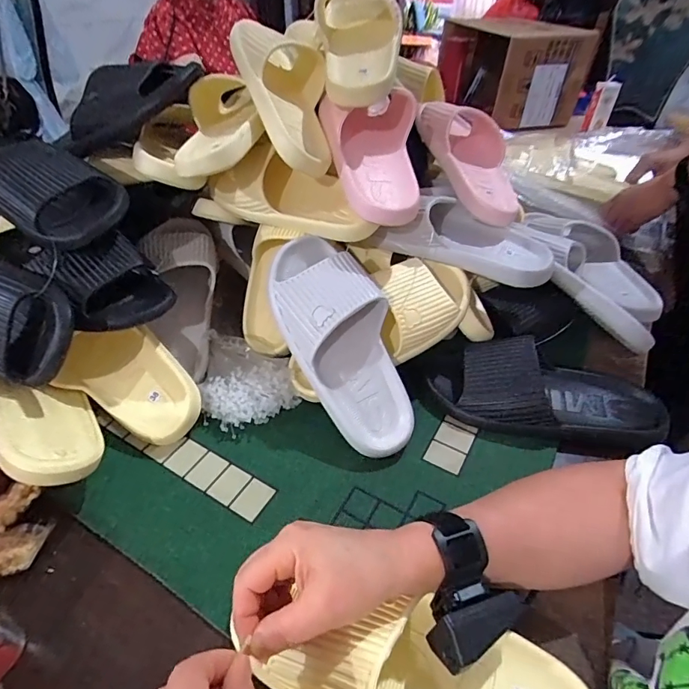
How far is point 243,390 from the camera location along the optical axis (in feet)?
1.616

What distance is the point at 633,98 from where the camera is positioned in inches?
80.86

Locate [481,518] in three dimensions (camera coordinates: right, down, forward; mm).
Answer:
(105, 134, 335)

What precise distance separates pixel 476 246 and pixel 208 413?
1.268ft

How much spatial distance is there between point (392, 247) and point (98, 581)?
0.470 meters

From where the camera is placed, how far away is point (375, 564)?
29.1 cm

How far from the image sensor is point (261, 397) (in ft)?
1.621

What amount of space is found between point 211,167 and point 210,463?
0.313 metres

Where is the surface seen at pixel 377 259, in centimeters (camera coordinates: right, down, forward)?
(4.4, -11.4, 58.5)

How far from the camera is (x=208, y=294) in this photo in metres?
0.564

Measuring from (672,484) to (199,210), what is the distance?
0.589 metres

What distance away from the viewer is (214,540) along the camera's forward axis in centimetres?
40.6

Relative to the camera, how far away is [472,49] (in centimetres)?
135.6

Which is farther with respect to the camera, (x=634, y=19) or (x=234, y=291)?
(x=634, y=19)

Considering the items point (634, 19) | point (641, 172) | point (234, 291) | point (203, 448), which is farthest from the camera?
point (634, 19)

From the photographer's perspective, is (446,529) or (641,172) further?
(641,172)

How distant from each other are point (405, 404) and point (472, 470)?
9.9cm

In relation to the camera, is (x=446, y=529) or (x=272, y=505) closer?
(x=446, y=529)

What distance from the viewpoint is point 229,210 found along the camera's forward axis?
0.562 meters

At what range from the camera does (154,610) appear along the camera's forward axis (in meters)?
0.364

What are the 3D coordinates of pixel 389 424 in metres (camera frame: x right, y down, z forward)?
(0.049, 0.086, 0.470)

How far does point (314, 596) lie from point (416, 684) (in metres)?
0.117

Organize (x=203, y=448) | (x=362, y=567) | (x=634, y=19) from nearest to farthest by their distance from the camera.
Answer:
(x=362, y=567)
(x=203, y=448)
(x=634, y=19)
